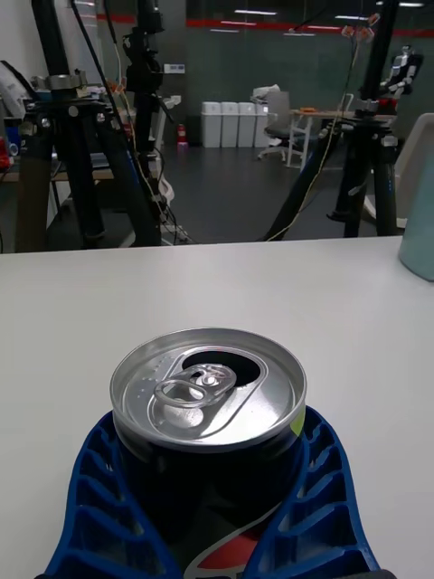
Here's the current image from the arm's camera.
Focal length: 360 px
<question>Tell which is farther away: the spot at column 418, row 218 or the point at column 246, row 319. Answer in JSON.</question>
<answer>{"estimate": "spot at column 418, row 218"}</answer>
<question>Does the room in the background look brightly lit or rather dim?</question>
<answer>Rather dim</answer>
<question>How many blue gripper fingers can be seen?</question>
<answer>Two</answer>
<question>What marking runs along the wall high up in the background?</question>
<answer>A red stripe</answer>
<question>Checking: how far is the point at column 51, row 163 from my camera right now, in cm? Answer in JSON.</question>
<answer>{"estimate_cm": 54.0}</answer>
